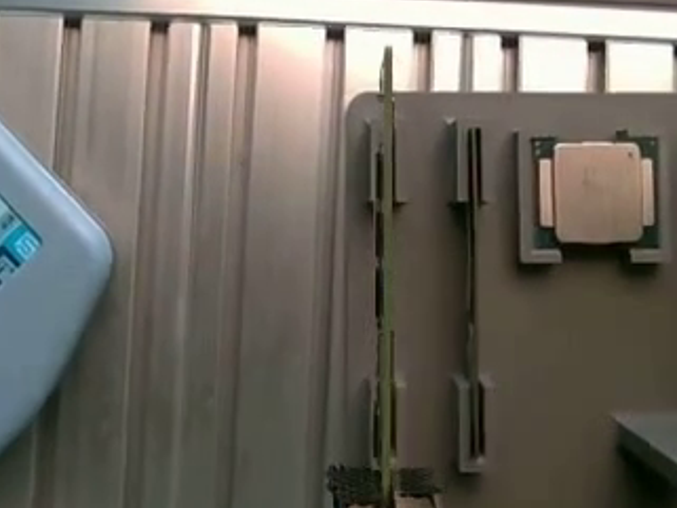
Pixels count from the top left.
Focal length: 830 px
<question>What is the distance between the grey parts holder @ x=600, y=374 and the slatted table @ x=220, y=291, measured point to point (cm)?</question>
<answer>A straight line from the grey parts holder @ x=600, y=374 to the slatted table @ x=220, y=291 would be 17.1 cm long.</answer>
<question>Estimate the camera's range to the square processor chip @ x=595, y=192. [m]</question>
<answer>The camera is separated from the square processor chip @ x=595, y=192 by 0.351 m.</answer>
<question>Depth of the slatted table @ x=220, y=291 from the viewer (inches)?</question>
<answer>Seen from the camera, the slatted table @ x=220, y=291 lies at a depth of 14.7 in.</answer>
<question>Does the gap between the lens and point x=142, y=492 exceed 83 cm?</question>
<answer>No</answer>
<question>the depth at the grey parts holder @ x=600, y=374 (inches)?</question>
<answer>The z-distance from the camera to the grey parts holder @ x=600, y=374 is 14.5 in.</answer>
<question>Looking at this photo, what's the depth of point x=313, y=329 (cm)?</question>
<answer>Point x=313, y=329 is at a depth of 37.4 cm.</answer>
